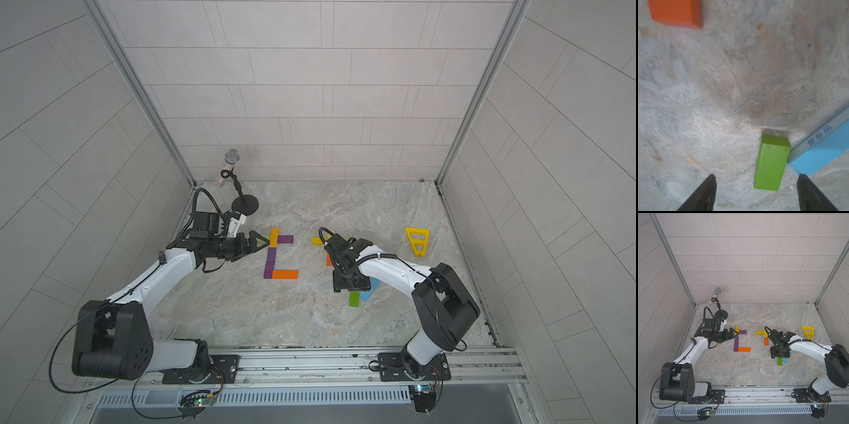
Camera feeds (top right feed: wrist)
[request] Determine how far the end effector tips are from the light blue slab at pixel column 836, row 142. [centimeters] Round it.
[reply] about 8 centimetres
